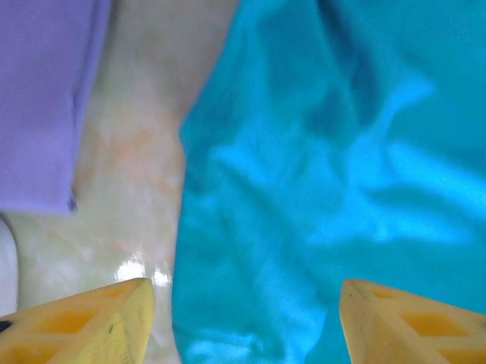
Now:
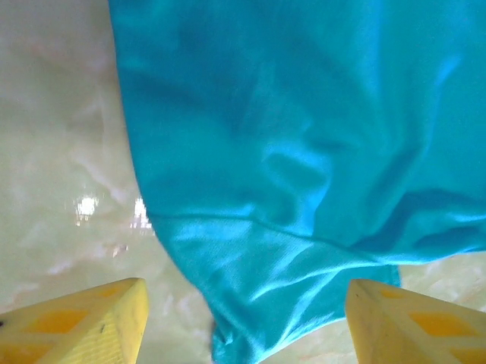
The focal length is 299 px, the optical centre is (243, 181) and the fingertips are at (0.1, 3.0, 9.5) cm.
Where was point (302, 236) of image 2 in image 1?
out of view
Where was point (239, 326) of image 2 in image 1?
out of view
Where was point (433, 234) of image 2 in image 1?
out of view
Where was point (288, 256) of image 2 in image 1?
out of view
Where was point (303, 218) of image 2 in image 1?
[291, 359]
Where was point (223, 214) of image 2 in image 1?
[230, 339]
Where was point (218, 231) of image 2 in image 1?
[223, 351]
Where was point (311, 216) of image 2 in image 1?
[302, 358]
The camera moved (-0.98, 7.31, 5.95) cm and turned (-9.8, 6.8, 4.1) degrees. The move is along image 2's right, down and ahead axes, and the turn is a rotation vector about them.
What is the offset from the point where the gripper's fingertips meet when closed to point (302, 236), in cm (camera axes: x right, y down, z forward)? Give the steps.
Match in image 1: out of view, so can't triangulate
Estimated depth: about 17.7 cm
Right of the camera = (x - centre x) * depth / focal length = (302 - 243) * 17.7 / 299 = 3.5 cm
Down from the camera = (y - centre y) * depth / focal length = (236 - 181) * 17.7 / 299 = 3.3 cm
From the fingertips = (right, down, depth) - fingertips = (3.5, 3.3, 17.7) - (0.1, 3.0, 9.5) = (3.4, 0.3, 8.2) cm
Between the fingers? no
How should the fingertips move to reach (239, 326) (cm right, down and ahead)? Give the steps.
Match in image 1: out of view, so can't triangulate
Estimated depth: about 18.7 cm
Right of the camera = (x - centre x) * depth / focal length = (239 - 243) * 18.7 / 299 = -0.3 cm
Down from the camera = (y - centre y) * depth / focal length = (326 - 181) * 18.7 / 299 = 9.1 cm
From the fingertips = (right, down, depth) - fingertips = (-0.3, 9.1, 18.7) - (0.1, 3.0, 9.5) = (-0.4, 6.1, 9.2) cm
Between the fingers? no
